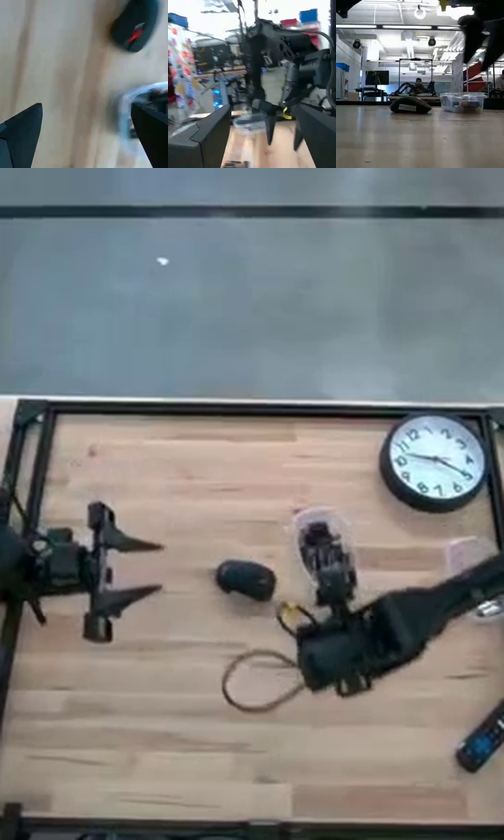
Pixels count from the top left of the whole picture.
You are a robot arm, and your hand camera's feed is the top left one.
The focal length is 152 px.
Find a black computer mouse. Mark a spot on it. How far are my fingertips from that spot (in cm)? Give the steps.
Where the fingertips would meet: at (90, 110), depth: about 10.9 cm
Black computer mouse: at (135, 25), depth: about 20.2 cm
Forward = object depth - fingertip depth = 20.2 - 10.9 = 9.3 cm
Right of the fingertips: about 7.0 cm
Down from the fingertips: about -9.7 cm
Distance = sqrt(forward^2 + right^2 + down^2) = sqrt(9.3^2 + 7.0^2 + (-9.7)^2) = 15.2 cm
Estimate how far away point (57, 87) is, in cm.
19.7
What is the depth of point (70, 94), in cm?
20.5
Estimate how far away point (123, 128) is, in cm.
20.4
